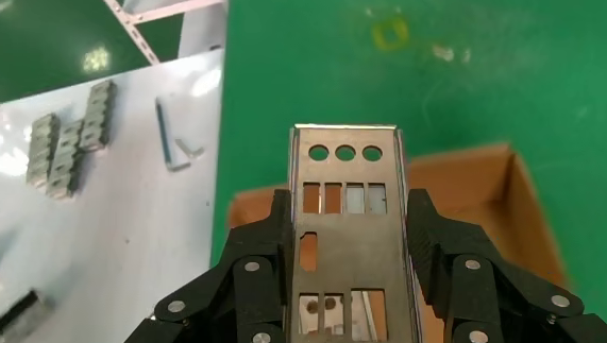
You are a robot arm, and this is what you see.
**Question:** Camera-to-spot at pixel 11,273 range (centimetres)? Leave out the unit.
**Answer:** 54

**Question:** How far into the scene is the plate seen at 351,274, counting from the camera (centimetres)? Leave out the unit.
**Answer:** 16

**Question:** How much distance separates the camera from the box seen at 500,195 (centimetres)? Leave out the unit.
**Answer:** 30

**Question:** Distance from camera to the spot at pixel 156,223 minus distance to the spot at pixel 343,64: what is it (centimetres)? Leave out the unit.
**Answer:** 11

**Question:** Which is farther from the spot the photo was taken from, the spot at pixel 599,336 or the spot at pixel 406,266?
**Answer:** spot at pixel 406,266

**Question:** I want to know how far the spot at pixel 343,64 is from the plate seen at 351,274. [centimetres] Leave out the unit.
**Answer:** 29

